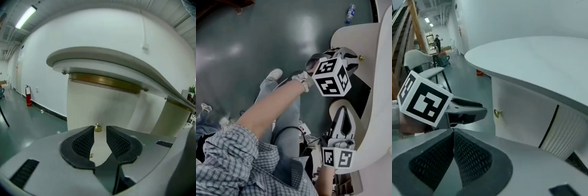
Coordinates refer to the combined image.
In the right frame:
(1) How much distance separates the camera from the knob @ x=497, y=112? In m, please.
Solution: The knob @ x=497, y=112 appears at a camera distance of 0.32 metres.
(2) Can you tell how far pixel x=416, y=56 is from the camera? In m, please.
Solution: In this image, the depth of pixel x=416, y=56 is roughly 1.13 metres.
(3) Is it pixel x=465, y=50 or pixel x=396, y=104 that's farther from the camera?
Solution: Of pixel x=465, y=50 and pixel x=396, y=104, the one with the larger depth is pixel x=465, y=50.
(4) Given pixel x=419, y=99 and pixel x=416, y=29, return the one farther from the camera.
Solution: Comparing how far pixel x=419, y=99 and pixel x=416, y=29 are from the camera, the farther is pixel x=416, y=29.
